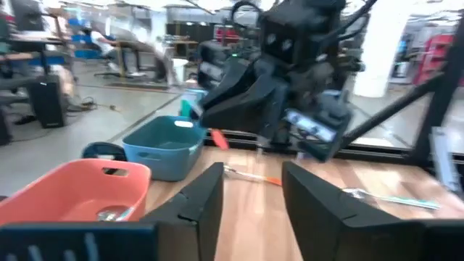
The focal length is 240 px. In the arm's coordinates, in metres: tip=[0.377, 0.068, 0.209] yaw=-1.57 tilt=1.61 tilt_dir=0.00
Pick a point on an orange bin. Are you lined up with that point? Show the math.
Orange bin: pixel (76, 191)
Going straight down, the gripper lands: below the picture
Gap right in the picture: about -0.265 m
Gap up in the picture: about 0.238 m
Picture right, in the arm's axes = (cos(yaw), sin(yaw)) = (cos(-1.57), sin(-1.57)) = (0.001, -1.000)
Picture up, in the arm's axes = (-sin(yaw), cos(yaw)) = (1.000, 0.001)
Move = gap right * picture right + gap up * picture up = -0.265 * (0.001, -1.000) + 0.238 * (1.000, 0.001) = (0.238, 0.265) m
Target = tip + move = (0.377, 0.068) + (0.238, 0.265) = (0.615, 0.333) m
Length of the move = sqrt(0.238^2 + 0.265^2) = 0.356 m
Lined up (within 0.02 m)? 0.356 >= 0.02, so no
